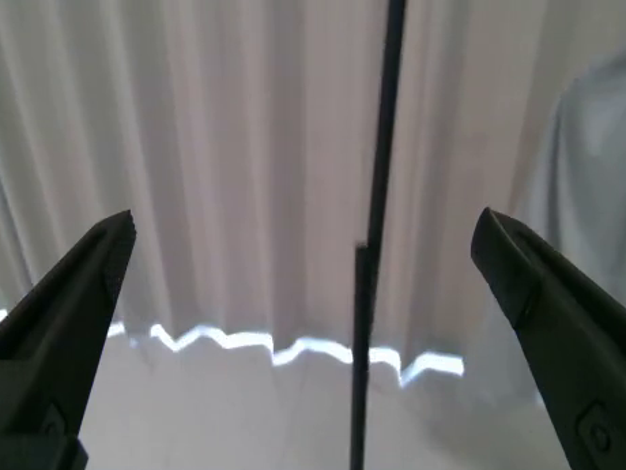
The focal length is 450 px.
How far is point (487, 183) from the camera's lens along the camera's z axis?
4.059 feet

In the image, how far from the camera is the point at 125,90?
1.21m

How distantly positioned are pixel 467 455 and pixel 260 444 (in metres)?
0.55

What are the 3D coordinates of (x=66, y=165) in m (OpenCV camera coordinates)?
(-0.804, -0.226, 1.358)

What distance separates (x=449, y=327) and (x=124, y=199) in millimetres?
1143

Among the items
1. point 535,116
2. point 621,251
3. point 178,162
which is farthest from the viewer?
point 178,162

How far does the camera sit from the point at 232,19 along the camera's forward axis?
1.14 meters

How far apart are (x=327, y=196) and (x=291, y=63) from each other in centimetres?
39.5

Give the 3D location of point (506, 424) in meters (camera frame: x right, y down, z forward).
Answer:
(0.541, 0.533, 1.287)

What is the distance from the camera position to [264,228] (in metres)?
1.38

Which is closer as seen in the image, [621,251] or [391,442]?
[621,251]

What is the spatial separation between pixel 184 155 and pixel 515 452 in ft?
4.11

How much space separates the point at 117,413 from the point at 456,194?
3.911 feet

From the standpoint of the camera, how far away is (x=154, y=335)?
63.58 inches

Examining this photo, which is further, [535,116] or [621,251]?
[535,116]

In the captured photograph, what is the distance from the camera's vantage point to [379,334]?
4.979 ft

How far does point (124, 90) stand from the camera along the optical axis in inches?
47.89

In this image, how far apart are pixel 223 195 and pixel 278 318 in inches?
18.32

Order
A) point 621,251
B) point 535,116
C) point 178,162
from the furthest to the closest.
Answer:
point 178,162 → point 535,116 → point 621,251

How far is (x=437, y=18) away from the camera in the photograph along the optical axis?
106.0cm

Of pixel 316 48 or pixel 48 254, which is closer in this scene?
pixel 316 48

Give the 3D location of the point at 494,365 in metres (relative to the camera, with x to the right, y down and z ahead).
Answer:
(0.315, 0.230, 0.803)

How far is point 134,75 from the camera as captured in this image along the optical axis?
3.954 ft
